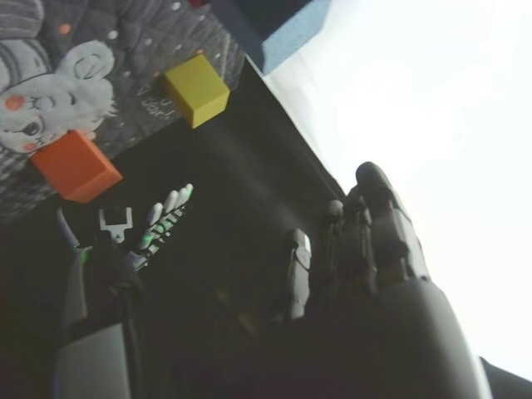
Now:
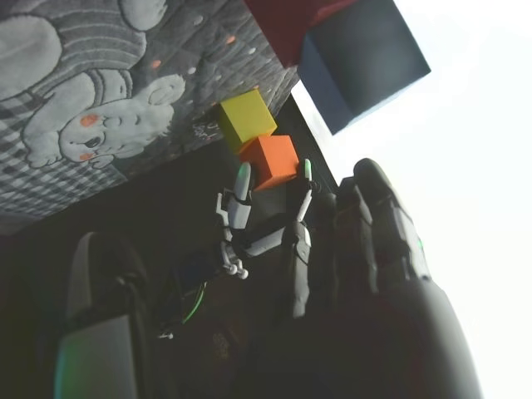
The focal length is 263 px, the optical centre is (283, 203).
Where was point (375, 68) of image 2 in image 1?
out of view
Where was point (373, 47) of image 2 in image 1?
out of view
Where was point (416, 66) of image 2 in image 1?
out of view
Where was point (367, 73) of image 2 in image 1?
out of view
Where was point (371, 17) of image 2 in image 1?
out of view
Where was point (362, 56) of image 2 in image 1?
out of view
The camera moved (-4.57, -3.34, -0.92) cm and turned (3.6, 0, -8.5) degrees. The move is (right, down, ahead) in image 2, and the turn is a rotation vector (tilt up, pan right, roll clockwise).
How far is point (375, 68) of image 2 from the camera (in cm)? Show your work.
In image 1: out of view, so can't triangulate
Depth by eye ≈ 15.8 cm
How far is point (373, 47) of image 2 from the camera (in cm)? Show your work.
In image 1: out of view, so can't triangulate
Depth by eye ≈ 15.8 cm
